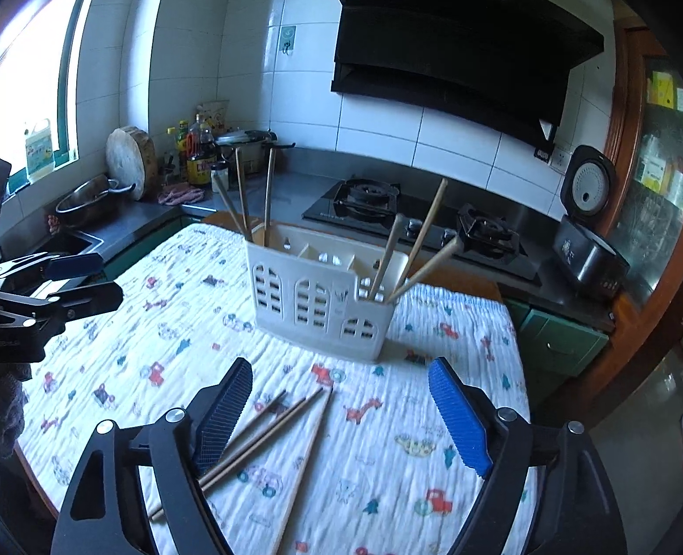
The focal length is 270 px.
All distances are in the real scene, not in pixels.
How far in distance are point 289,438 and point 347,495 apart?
91 mm

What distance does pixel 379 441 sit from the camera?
265 millimetres

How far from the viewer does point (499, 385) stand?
34.3 cm

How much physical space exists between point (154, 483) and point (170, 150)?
3.776ft

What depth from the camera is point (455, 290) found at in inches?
21.22

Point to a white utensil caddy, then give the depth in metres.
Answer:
(322, 298), 0.313 metres

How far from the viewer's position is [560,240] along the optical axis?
0.729 metres

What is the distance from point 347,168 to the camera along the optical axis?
1.091m

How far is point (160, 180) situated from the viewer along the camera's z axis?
808 millimetres

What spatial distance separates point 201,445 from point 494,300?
59.0 cm

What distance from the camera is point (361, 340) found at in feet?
1.110

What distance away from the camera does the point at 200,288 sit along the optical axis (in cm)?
44.3

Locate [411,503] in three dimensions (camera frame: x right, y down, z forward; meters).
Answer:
(0.076, 0.236, 0.203)

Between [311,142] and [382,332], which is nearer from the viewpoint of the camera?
[382,332]

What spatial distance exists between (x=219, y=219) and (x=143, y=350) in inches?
17.96

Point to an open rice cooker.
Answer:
[588, 238]

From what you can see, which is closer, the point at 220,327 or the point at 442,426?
the point at 442,426

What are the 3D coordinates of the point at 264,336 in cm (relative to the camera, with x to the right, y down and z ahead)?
(-11.3, 8.6, 37.7)

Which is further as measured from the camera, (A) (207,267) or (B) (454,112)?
(B) (454,112)

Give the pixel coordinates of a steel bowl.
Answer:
[87,202]
